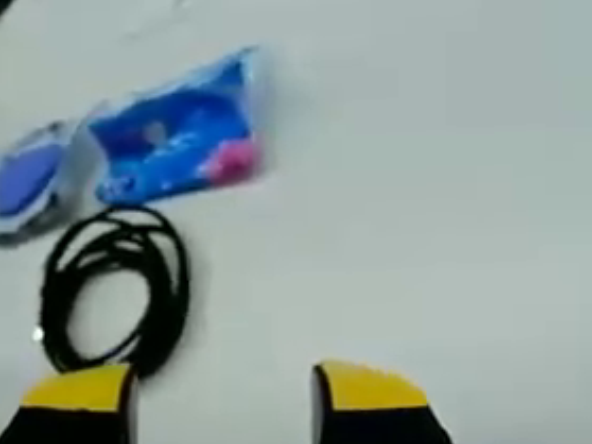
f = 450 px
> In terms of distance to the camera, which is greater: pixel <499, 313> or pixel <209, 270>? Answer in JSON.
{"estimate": "pixel <209, 270>"}
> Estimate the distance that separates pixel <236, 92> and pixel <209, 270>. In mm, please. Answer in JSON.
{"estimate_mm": 108}
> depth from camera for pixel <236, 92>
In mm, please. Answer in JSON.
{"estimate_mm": 262}
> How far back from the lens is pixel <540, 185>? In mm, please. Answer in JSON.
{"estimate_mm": 183}
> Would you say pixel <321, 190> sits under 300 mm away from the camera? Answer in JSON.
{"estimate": true}
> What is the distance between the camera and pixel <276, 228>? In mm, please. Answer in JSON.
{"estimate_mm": 234}
